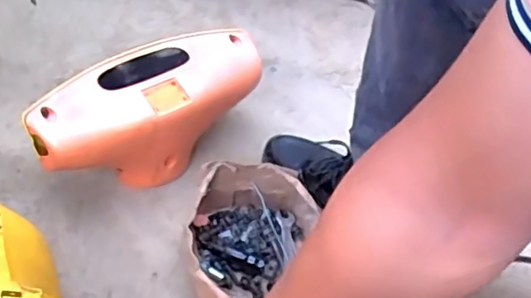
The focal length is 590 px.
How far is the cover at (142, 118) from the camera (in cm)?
75.2
